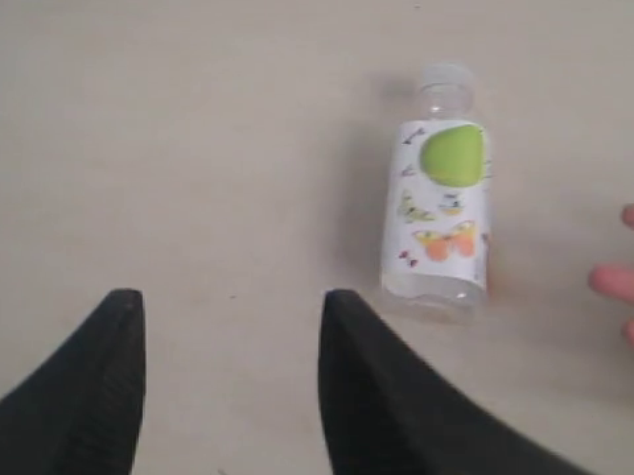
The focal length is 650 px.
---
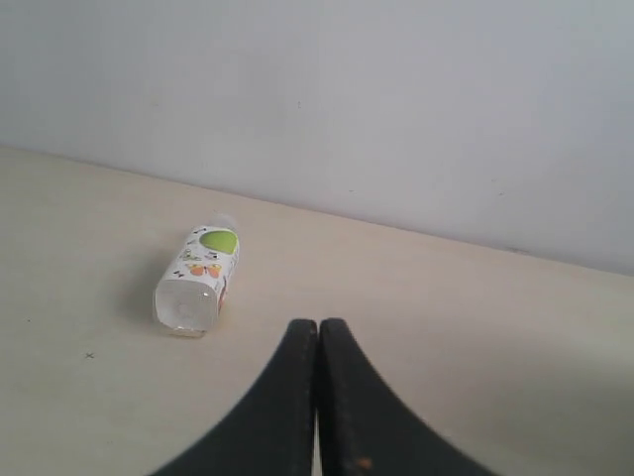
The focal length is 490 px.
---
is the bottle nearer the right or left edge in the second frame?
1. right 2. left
2
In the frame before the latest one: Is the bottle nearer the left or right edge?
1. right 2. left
1
